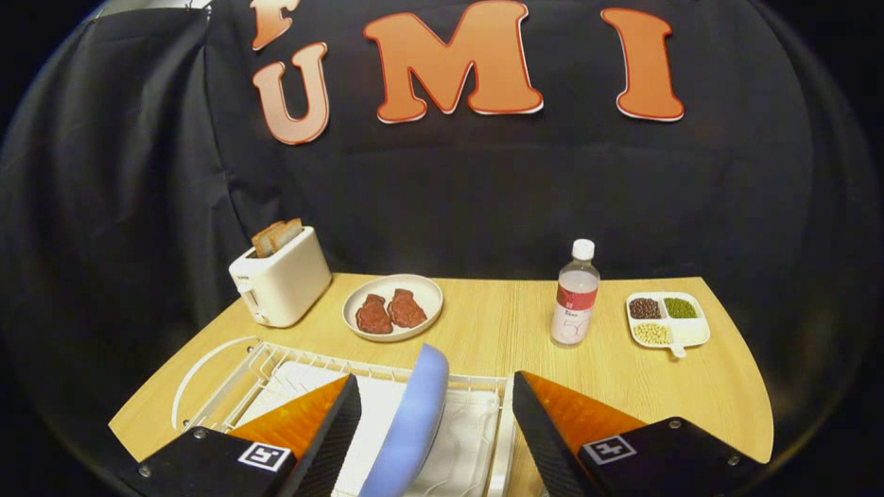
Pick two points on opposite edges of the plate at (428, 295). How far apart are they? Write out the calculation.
Real size: about 19.6 cm
Edges: (344, 320), (443, 295)
Size in the image = sqrt((443 - 344)^2 + (320 - 295)^2) = 102 px
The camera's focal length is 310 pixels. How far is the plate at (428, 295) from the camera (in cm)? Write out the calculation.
Distance from the camera = focal length * real size / size in the image = 310 * 19.6 / 102 = 59.6 cm
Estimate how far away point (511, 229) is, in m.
0.651
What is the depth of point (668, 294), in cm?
44.5
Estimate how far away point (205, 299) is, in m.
0.897
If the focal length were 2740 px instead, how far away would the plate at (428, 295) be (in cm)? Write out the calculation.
Distance from the camera = focal length * real size / size in the image = 2740 * 19.6 / 102 = 526.5 cm
